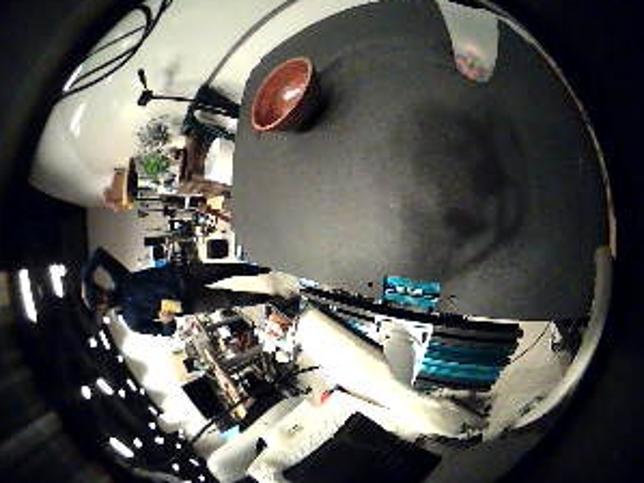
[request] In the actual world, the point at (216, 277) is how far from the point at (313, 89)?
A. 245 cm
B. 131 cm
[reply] B
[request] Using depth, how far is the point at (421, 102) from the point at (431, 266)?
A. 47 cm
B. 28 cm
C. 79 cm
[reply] B
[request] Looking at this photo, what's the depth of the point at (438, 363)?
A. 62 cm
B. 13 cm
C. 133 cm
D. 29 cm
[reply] D
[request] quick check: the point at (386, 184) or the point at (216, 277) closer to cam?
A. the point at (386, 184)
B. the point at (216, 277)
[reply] A
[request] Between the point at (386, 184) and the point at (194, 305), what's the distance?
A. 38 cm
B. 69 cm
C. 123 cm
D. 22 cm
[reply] C
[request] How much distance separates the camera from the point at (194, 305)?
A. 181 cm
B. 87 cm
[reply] B
